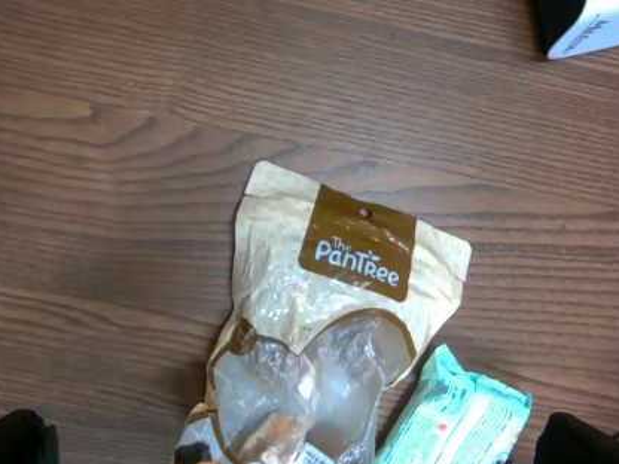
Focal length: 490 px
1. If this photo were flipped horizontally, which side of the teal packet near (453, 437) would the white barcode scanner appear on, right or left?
left
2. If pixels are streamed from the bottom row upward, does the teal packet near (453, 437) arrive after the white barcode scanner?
no
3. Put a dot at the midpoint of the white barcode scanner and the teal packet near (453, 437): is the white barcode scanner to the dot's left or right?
right
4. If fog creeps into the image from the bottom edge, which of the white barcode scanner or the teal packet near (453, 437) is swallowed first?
the teal packet
